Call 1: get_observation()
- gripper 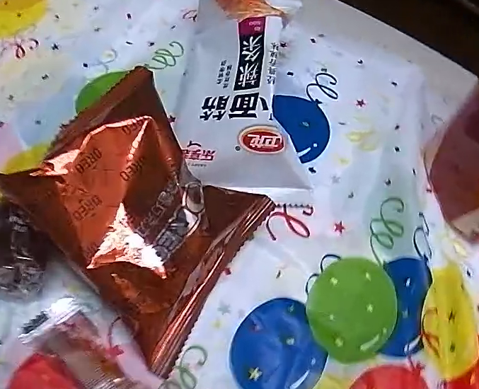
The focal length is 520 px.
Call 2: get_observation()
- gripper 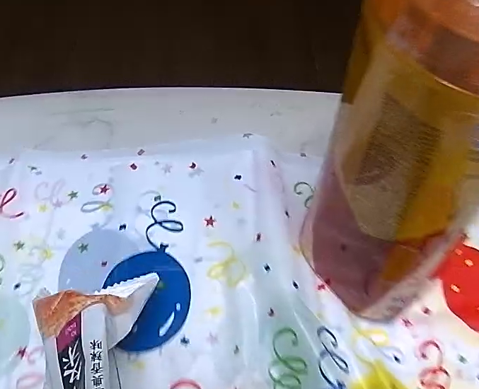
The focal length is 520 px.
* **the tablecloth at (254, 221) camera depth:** 10.1 in.
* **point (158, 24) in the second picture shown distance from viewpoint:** 58.1 in.
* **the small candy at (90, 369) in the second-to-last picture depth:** 7.7 in.
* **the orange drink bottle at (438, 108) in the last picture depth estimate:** 5.6 in.
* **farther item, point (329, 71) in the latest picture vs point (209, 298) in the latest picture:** Point (329, 71) in the latest picture.
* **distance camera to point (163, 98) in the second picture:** 12.4 in.
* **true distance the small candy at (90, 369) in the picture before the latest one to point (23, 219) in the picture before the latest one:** 2.6 in.
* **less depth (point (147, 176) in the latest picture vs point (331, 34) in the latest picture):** Point (147, 176) in the latest picture.
